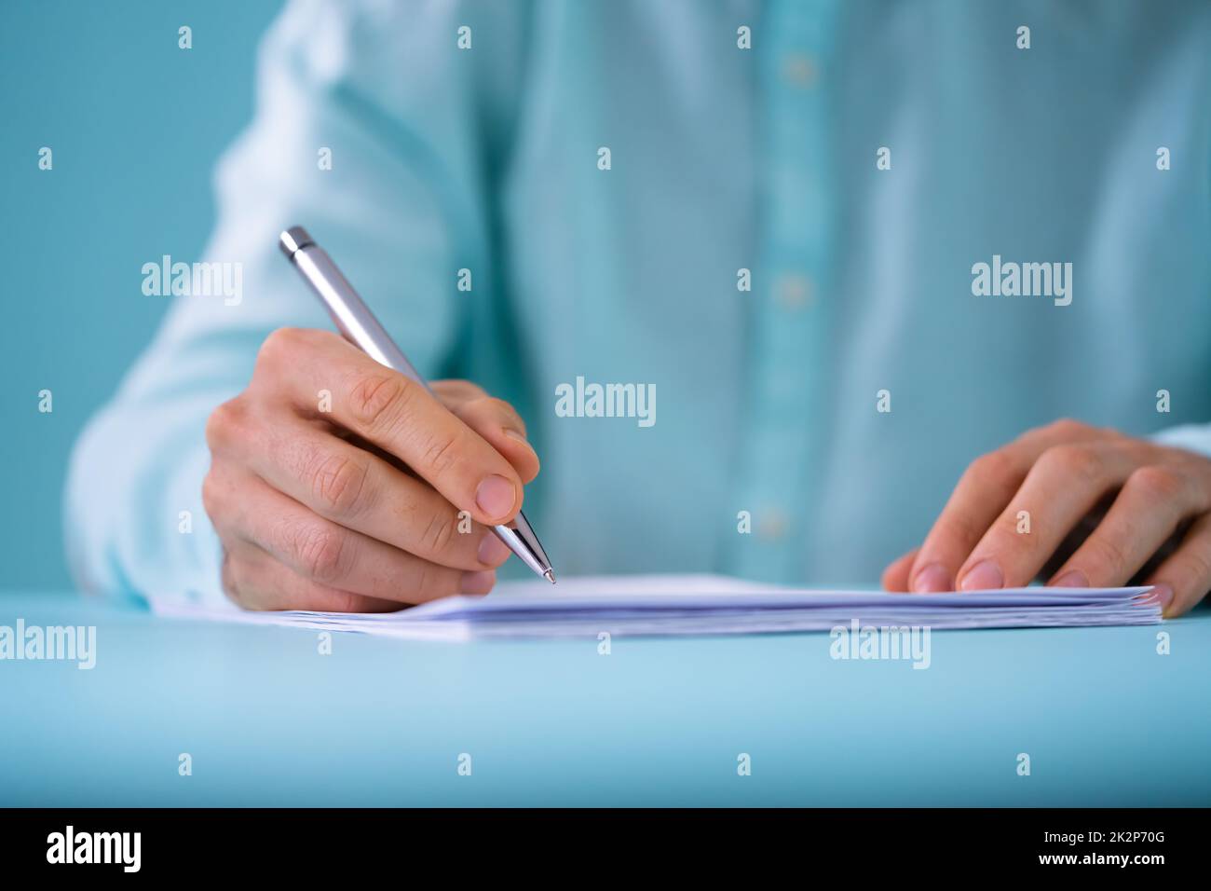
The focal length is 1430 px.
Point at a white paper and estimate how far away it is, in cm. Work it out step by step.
Location: (705, 612)
Edges: (160, 612), (1155, 605)
Span in pixels = sqrt((1155 - 160)^2 + (612 - 605)^2) = 995 px
Physical span ≈ 27.9 cm
Distance from the camera = focal length * physical span / span in pixels = 1430 * 27.9 / 995 = 40.1 cm
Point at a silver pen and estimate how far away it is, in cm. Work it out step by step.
Location: (387, 357)
Edges: (289, 230), (552, 582)
Span in pixels = sqrt((552 - 289)^2 + (582 - 230)^2) = 439 px
Physical span ≈ 14.5 cm
Distance from the camera = focal length * physical span / span in pixels = 1430 * 14.5 / 439 = 47.2 cm
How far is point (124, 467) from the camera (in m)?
0.633
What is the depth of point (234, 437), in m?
0.490
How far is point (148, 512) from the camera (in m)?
0.614
